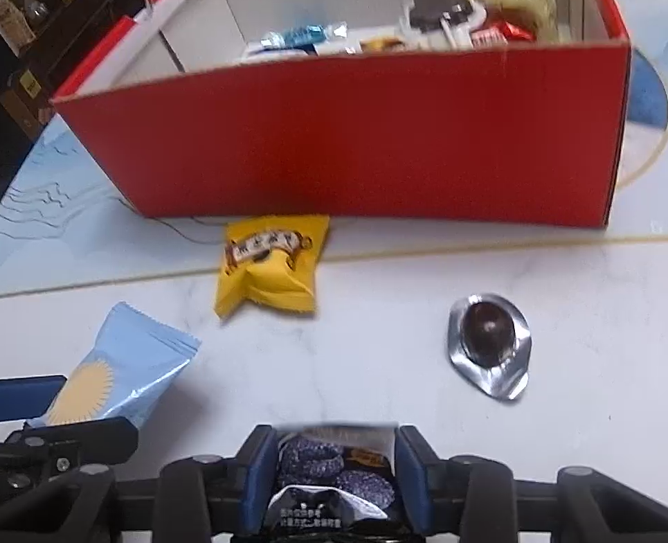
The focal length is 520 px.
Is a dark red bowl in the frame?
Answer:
no
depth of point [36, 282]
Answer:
330 millimetres
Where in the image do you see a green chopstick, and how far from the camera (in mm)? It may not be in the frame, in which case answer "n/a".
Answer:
n/a
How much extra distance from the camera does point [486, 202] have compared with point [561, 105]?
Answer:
63 millimetres
